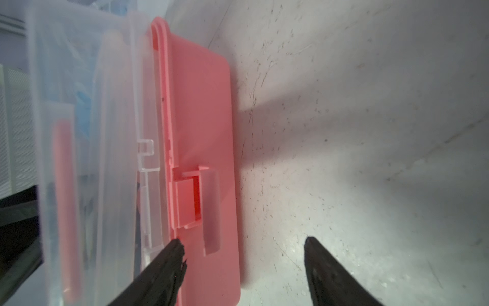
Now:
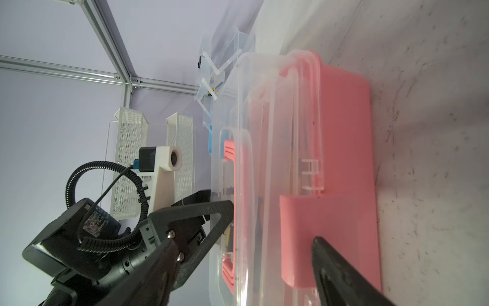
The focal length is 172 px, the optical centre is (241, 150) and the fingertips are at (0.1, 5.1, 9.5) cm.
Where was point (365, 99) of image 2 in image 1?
[226, 82]
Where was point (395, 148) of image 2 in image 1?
[253, 128]
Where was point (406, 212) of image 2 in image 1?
[257, 178]
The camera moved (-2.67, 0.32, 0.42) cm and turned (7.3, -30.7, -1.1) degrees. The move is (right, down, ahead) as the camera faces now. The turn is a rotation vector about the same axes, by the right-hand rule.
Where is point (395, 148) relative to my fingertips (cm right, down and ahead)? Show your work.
Same point in image 1: (253, 128)
Lens distortion: small
Corrected for the turn = (253, 128) rotated by (-7.3, 30.7, 1.1) degrees = (360, 150)
Parallax in x = 360 - 395 = -35 px
Pixels from centre = 360 - 241 = 119 px
Depth = (focal length * move right - pixels from centre * move ahead) / parallax = (172 * (-2.67) - 119 * 0.42) / (-35) = (-459.24 - 49.98) / (-35) = -509.22 / (-35) = 14.5 cm
Right of the camera = (x - centre x) * depth / focal length = (395 - 241) * 14.5 / 172 = 13.0 cm
Down from the camera = (y - centre y) * depth / focal length = (148 - 150) * 14.5 / 172 = -0.2 cm
Offset = (right, down, depth) - fingertips = (13.0, -0.2, 14.5) - (0.1, 5.1, 9.5) = (12.9, -5.3, 5.0) cm
Between the fingers? no
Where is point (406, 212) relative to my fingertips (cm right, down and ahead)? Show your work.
Same point in image 1: (257, 178)
Lens distortion: small
Corrected for the turn = (257, 178) rotated by (-7.3, 30.7, 1.1) degrees = (368, 213)
Parallax in x = 368 - 406 = -38 px
Pixels from centre = 368 - 241 = 127 px
Depth = (focal length * move right - pixels from centre * move ahead) / parallax = (172 * (-2.67) - 127 * 0.42) / (-38) = (-459.24 - 53.34) / (-38) = -512.58 / (-38) = 13.5 cm
Right of the camera ~ 13.0 cm
Down from the camera ~ 4.6 cm
Offset = (right, down, depth) - fingertips = (13.0, 4.6, 13.5) - (0.1, 5.1, 9.5) = (12.9, -0.5, 4.0) cm
Between the fingers? no
